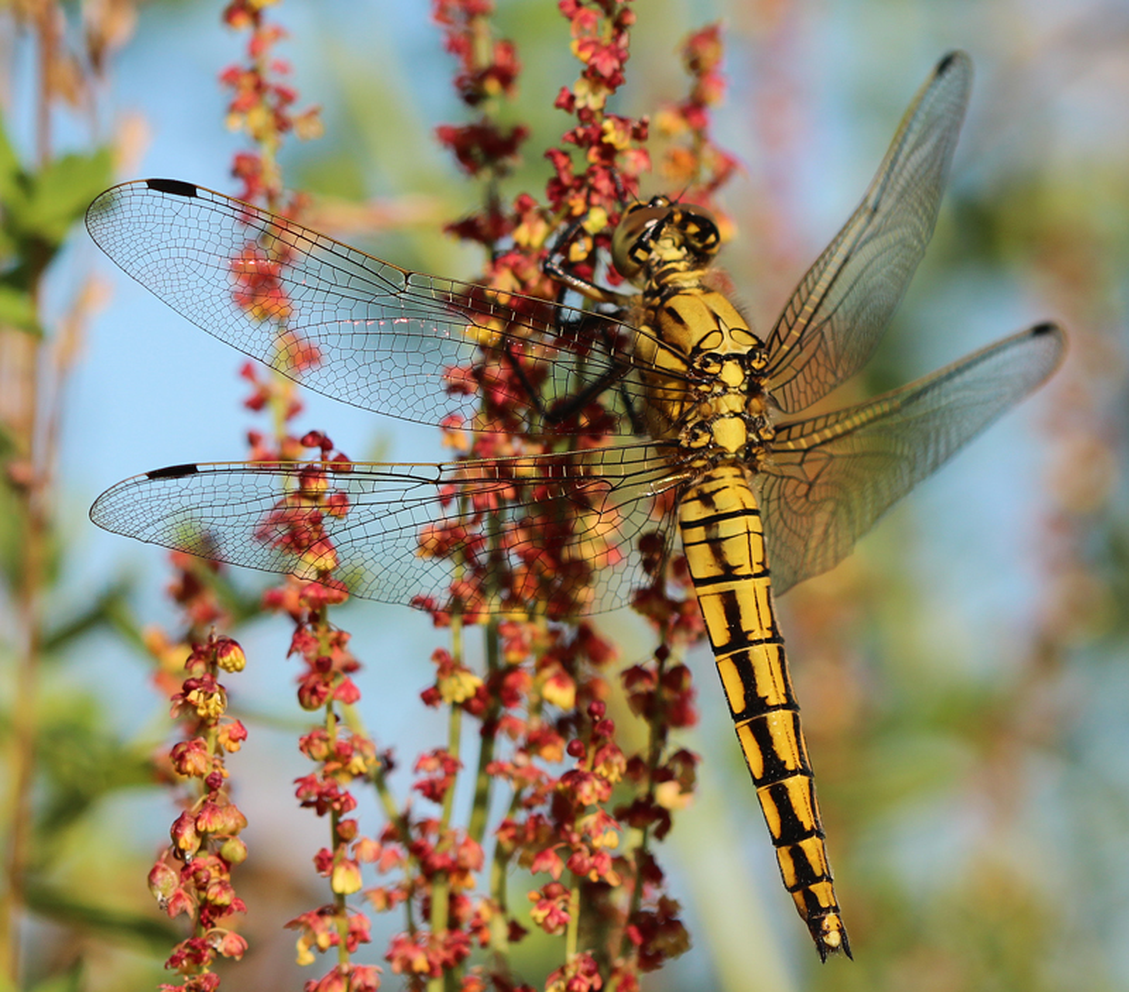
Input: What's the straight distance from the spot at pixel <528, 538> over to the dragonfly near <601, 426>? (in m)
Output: Estimated: 0.008 meters.
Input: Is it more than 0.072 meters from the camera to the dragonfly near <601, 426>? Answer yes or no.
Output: Yes
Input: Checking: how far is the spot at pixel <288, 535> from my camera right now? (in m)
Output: Depth: 0.098 meters.
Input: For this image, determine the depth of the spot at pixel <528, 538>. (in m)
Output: About 0.107 meters from the camera.
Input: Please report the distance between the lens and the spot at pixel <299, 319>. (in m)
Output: It's about 0.106 meters away.
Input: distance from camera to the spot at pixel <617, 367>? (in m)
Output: 0.115 meters.
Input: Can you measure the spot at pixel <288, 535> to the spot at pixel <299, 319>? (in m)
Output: That's roughly 0.015 meters.
